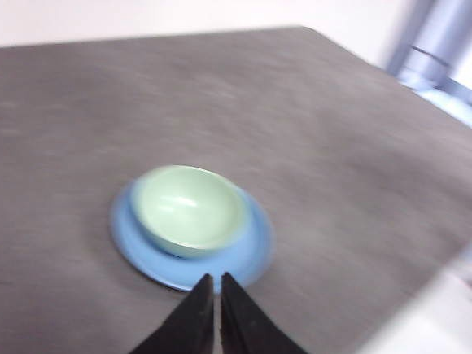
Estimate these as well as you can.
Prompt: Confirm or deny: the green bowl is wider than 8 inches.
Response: nope

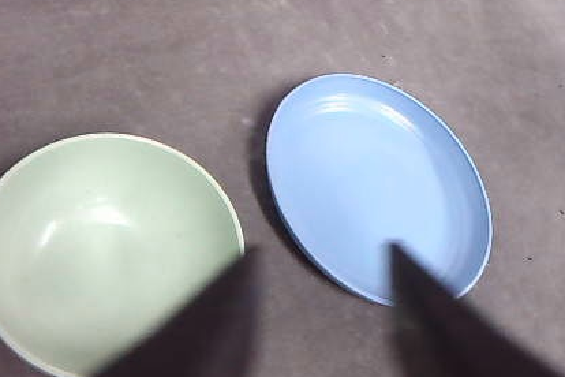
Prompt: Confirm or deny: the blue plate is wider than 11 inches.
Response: nope

